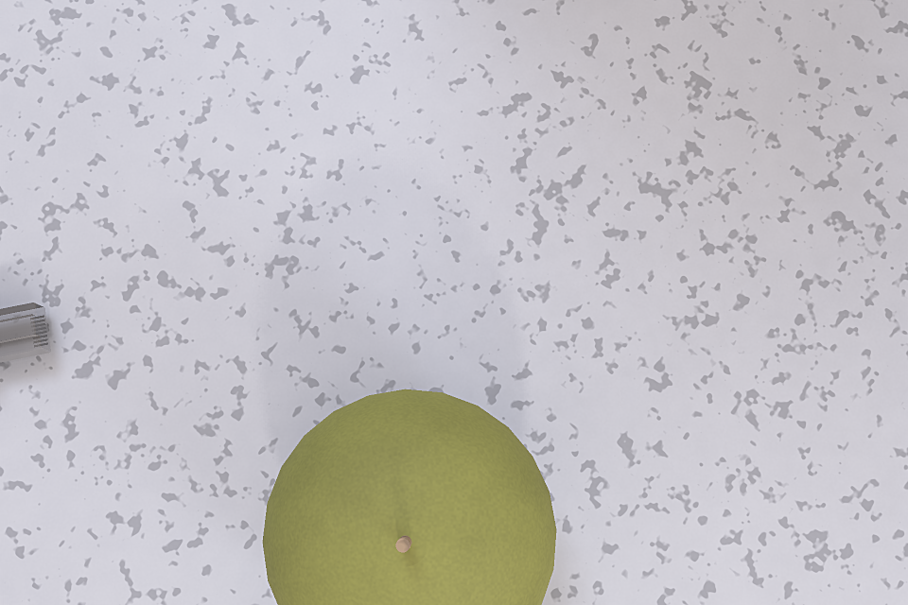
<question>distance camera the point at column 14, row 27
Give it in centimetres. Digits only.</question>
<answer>27.3</answer>
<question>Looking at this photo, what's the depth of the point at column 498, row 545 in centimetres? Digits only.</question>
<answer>19.9</answer>
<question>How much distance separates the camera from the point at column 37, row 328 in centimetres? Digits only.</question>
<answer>24.8</answer>
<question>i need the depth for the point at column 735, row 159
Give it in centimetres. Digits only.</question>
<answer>26.8</answer>
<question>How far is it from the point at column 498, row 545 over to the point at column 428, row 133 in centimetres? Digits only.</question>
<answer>11.5</answer>
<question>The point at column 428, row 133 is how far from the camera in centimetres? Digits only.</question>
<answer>26.9</answer>
